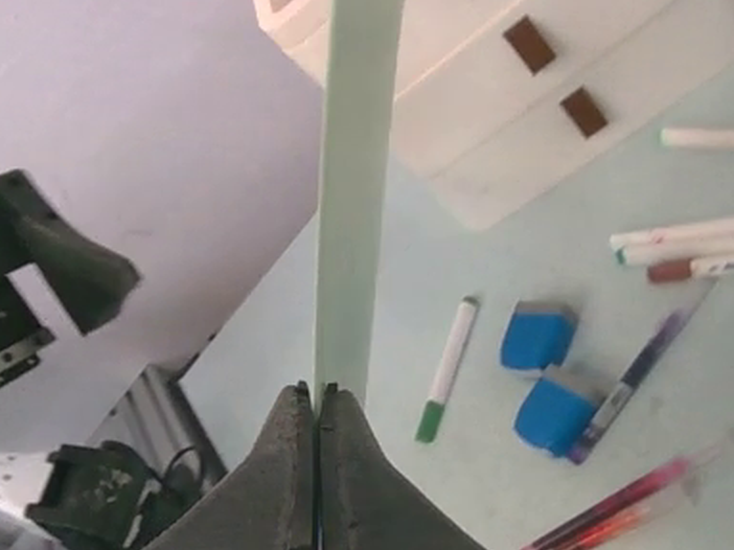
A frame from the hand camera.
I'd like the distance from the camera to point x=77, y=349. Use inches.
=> 37.1
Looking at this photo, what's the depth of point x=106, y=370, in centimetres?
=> 97.1
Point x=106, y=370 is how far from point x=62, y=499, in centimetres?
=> 34.5
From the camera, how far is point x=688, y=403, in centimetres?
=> 49.2
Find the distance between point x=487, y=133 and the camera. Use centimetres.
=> 63.8
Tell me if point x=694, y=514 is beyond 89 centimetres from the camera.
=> nope
